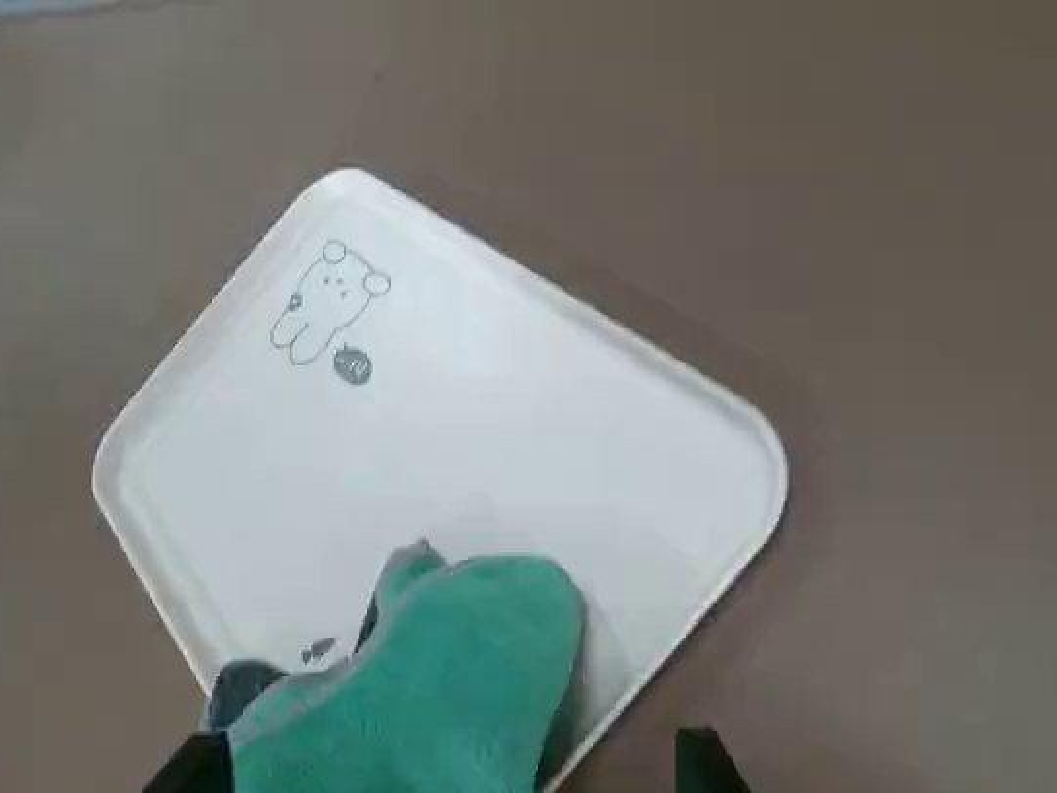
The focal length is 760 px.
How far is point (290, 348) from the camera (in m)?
0.38
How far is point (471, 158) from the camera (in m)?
0.37
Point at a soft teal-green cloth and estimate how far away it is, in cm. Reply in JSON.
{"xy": [389, 768], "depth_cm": 19.7}
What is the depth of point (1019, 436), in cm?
22.1
